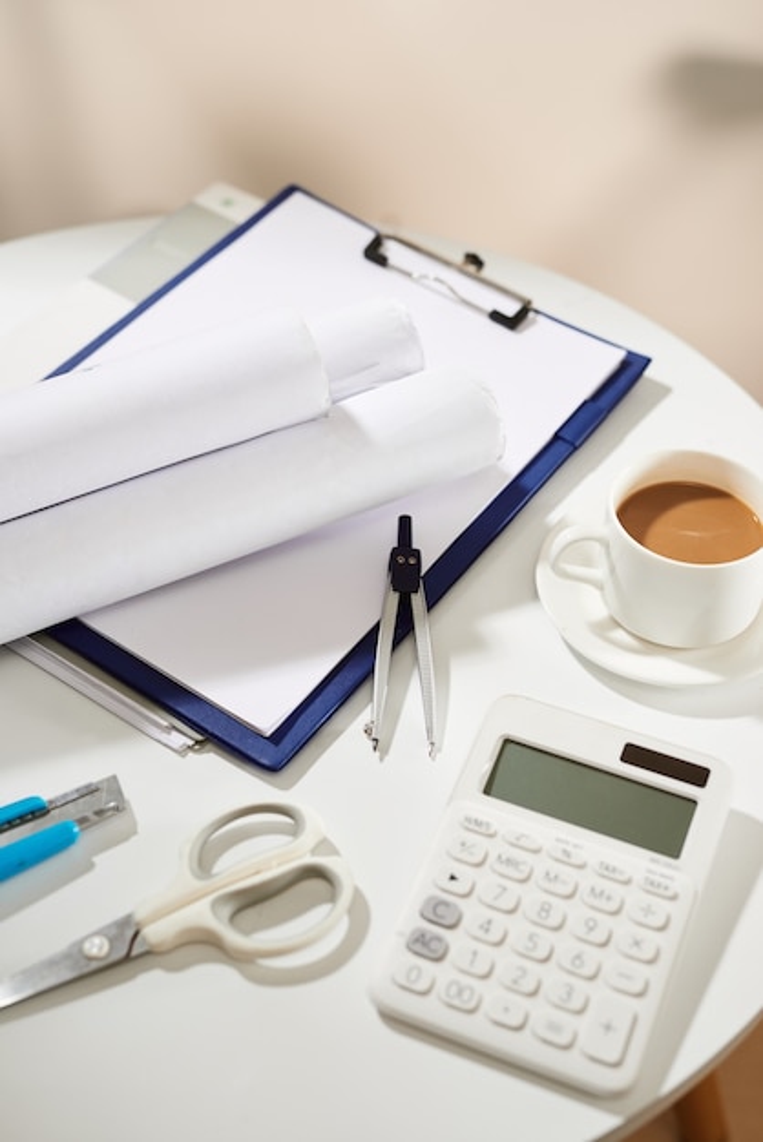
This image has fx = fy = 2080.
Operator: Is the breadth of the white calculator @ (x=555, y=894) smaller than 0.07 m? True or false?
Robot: false
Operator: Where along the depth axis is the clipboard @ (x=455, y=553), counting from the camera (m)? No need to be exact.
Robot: 0.83 m
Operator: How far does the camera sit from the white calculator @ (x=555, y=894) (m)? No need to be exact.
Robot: 0.71 m
